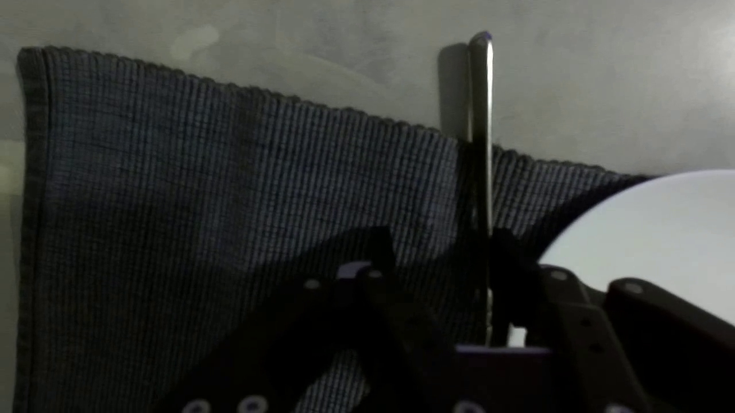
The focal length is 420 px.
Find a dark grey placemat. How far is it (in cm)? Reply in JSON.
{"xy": [210, 185], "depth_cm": 17.8}
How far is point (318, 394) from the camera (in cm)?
18.9
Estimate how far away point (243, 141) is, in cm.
17.0
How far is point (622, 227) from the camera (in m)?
0.157
